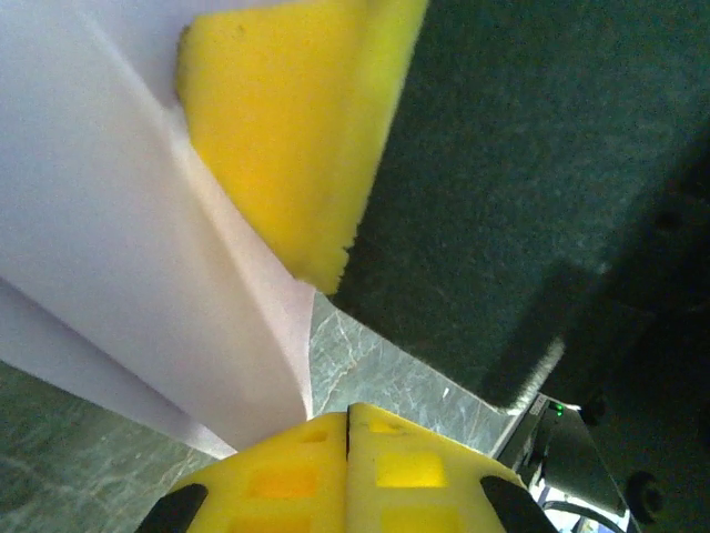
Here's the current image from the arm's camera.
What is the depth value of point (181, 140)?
2.7 inches

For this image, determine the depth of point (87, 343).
2.5 inches

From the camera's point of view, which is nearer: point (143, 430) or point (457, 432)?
point (143, 430)

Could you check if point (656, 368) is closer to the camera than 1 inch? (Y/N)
N

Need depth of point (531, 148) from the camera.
1.7 inches

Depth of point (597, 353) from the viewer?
2.5 inches

